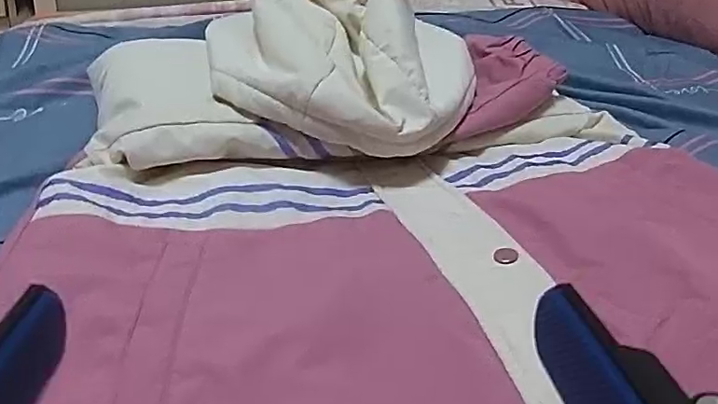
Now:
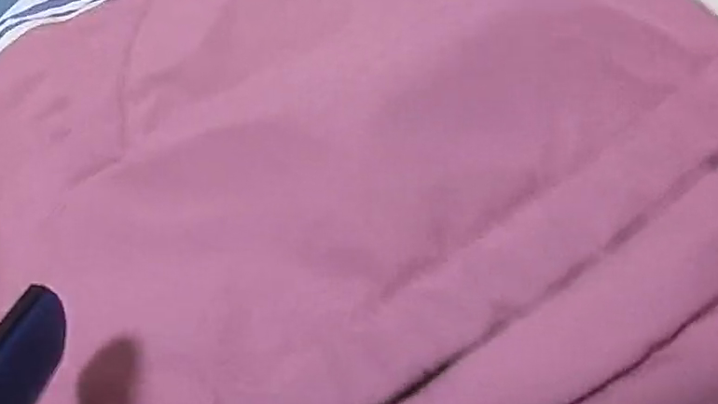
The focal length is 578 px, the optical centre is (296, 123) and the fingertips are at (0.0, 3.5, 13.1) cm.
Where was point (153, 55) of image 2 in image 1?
[200, 337]
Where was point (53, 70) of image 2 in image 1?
[104, 282]
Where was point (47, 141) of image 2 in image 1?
[94, 359]
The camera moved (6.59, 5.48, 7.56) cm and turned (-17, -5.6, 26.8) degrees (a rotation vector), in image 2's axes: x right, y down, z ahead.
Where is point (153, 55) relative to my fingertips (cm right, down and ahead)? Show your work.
Same point in image 1: (200, 337)
Lens distortion: small
With the camera's turn undone = (200, 337) rotated by (17, 5.6, -26.8) degrees = (321, 167)
Parallax in x = 321 - 153 = 168 px
Pixels from centre = 321 - 296 = 25 px
Depth = (focal length * move right - pixels from centre * move ahead) / parallax = (578 * 6.59 - 25 * 7.56) / 168 = (3809.02 - 189) / 168 = 3620.02 / 168 = 21.5 cm
Right of the camera = (x - centre x) * depth / focal length = (153 - 296) * 21.5 / 578 = -5.3 cm
Down from the camera = (y - centre y) * depth / focal length = (55 - 123) * 21.5 / 578 = -2.5 cm
From the fingertips = (right, down, depth) - fingertips = (-5.3, -2.5, 21.5) - (0.0, 3.5, 13.1) = (-5.3, -6.0, 8.4) cm
Between the fingers? no
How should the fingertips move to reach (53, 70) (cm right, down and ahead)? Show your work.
Same point in image 1: (104, 282)
Lens distortion: large, but it has little effect on this depth
With the camera's turn undone = (104, 282) rotated by (17, 5.6, -26.8) degrees = (219, 162)
Parallax in x = 219 - 53 = 166 px
Pixels from centre = 219 - 296 = -77 px
Depth = (focal length * move right - pixels from centre * move ahead) / parallax = (578 * 6.59 - (-77) * 7.56) / 166 = (3809.02 - (-582.12)) / 166 = 4391.14 / 166 = 26.5 cm
Right of the camera: about -11.8 cm
Down from the camera: about -2.6 cm
From the fingertips = (right, down, depth) - fingertips = (-11.8, -2.6, 26.5) - (0.0, 3.5, 13.1) = (-11.8, -6.1, 13.4) cm
Between the fingers? no
